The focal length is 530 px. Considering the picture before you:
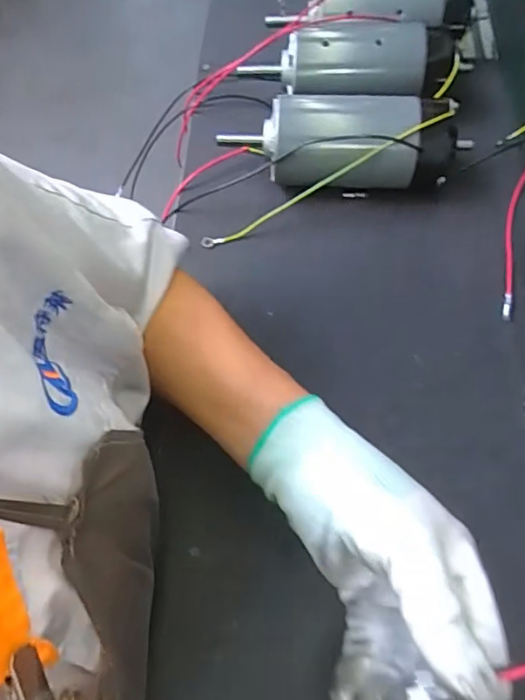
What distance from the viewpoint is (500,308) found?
17.75 inches

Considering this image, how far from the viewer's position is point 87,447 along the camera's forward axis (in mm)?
216

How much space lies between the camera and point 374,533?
26.3 centimetres

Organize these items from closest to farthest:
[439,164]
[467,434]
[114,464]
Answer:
[114,464] < [467,434] < [439,164]

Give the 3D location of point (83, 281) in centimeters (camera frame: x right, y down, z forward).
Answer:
(-8.0, -3.1, 23.2)

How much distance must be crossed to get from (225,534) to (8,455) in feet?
0.761

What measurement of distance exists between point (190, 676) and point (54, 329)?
25.3 centimetres

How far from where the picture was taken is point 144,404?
0.343 m

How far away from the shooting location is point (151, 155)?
2.149 feet

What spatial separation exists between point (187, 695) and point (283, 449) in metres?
0.183

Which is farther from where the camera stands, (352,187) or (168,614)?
(352,187)

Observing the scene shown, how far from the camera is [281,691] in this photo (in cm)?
34.9

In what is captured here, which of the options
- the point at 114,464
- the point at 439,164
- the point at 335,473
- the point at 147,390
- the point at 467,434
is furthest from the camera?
the point at 439,164

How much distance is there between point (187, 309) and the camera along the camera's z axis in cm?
34.0

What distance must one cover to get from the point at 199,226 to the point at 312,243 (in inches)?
4.46

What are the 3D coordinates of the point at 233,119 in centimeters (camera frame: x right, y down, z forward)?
(-3.3, -26.4, 59.3)

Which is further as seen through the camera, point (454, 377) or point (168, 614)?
point (454, 377)

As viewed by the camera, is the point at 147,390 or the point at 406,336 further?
the point at 406,336

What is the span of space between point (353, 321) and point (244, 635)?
25.4 cm

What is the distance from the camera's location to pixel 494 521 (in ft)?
1.309

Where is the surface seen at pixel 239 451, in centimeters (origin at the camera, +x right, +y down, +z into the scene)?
(-1.4, 6.0, 32.0)

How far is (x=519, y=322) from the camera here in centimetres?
44.8

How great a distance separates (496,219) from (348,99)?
0.171 metres
